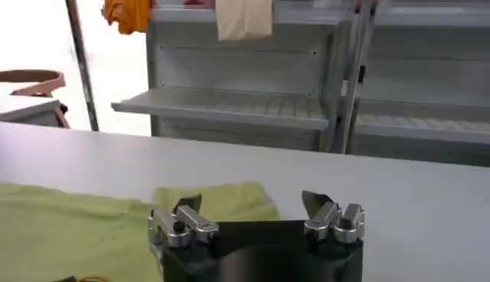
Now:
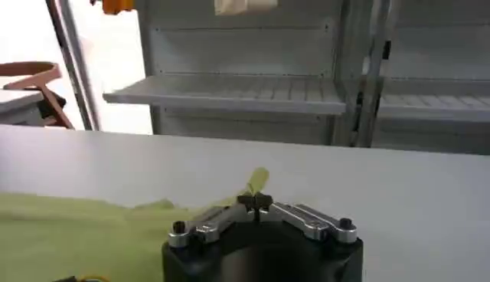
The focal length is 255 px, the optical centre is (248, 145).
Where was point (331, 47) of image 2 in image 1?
[318, 71]
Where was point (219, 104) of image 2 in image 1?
[217, 116]
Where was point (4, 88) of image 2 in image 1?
[12, 93]
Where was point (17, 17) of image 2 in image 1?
[28, 28]
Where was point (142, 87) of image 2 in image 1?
[146, 99]
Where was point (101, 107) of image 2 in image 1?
[101, 115]
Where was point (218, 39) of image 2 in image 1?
[218, 58]
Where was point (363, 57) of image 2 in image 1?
[342, 80]
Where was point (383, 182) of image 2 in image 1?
[346, 177]
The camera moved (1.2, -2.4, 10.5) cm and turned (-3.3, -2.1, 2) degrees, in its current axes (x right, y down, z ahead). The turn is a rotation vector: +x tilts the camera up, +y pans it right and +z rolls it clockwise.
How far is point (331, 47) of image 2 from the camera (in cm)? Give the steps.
Same point in image 1: (318, 71)
Lens distortion: small
Corrected for the turn = (318, 71) rotated by (3.3, 2.1, -2) degrees = (327, 51)
Parallax in x = 327 − 331 = -4 px, too small to triangulate
Depth by eye ≈ 109.1 cm
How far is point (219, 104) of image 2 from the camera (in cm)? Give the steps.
Same point in image 1: (217, 116)
Lens distortion: small
Corrected for the turn = (217, 116) rotated by (3.3, 2.1, -2) degrees = (225, 102)
Parallax in x = 225 − 219 = 6 px, too small to triangulate
Depth by eye ≈ 91.0 cm
